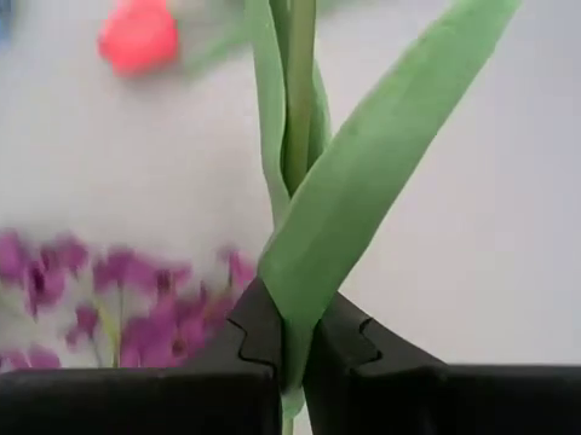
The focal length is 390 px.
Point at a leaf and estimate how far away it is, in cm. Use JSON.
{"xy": [357, 177], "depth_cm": 7.1}
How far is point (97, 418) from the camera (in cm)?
3.5
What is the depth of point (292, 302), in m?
0.08
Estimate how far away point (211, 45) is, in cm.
25.1
